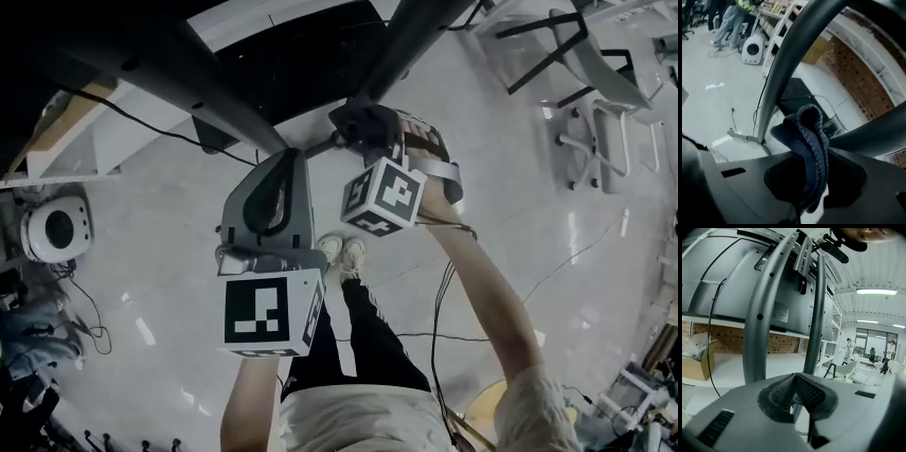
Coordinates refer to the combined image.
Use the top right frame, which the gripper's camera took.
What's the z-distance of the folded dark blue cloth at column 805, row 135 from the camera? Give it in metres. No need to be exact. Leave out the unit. 0.08
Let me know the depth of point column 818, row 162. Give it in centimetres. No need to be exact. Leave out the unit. 7
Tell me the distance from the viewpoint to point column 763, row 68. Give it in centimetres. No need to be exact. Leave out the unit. 107
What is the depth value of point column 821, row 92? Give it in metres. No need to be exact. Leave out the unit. 0.50
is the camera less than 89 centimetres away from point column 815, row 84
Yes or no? Yes.
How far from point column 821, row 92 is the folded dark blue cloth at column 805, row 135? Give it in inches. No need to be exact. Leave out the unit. 19
